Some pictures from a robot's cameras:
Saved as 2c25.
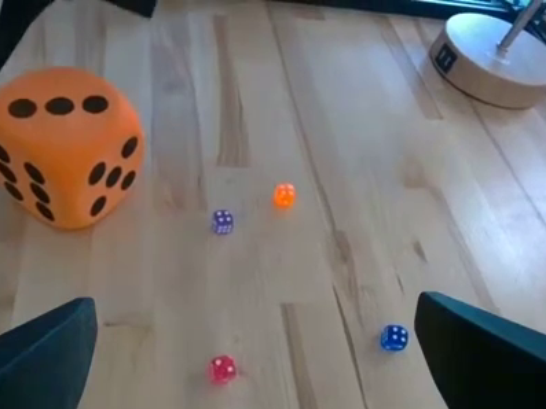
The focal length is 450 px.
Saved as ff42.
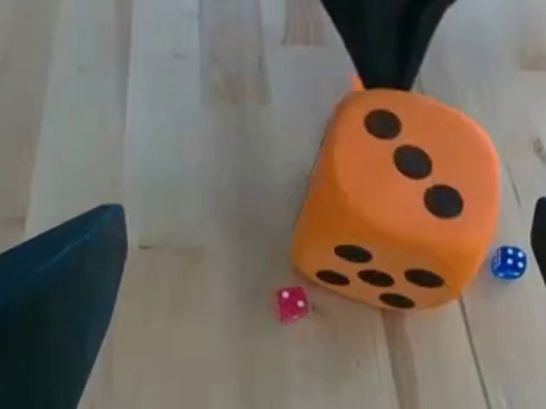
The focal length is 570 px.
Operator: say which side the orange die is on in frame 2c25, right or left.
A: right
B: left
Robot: B
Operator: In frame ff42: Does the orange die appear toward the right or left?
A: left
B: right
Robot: B
